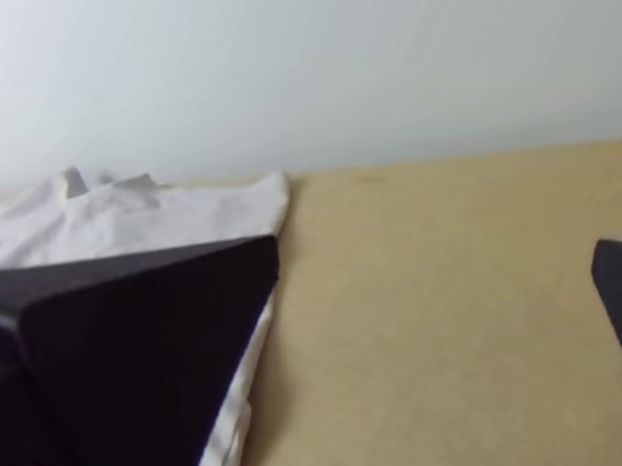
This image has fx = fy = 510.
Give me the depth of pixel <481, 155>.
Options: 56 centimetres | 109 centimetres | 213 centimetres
56 centimetres
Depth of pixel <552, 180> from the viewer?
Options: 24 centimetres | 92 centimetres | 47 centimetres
47 centimetres
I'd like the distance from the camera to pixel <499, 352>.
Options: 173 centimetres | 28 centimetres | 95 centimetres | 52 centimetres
28 centimetres
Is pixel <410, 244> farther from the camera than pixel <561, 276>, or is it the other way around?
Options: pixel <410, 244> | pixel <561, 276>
pixel <410, 244>
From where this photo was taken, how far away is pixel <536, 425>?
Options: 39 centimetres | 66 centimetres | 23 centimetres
23 centimetres
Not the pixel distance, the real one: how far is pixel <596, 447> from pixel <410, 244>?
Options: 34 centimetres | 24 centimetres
24 centimetres
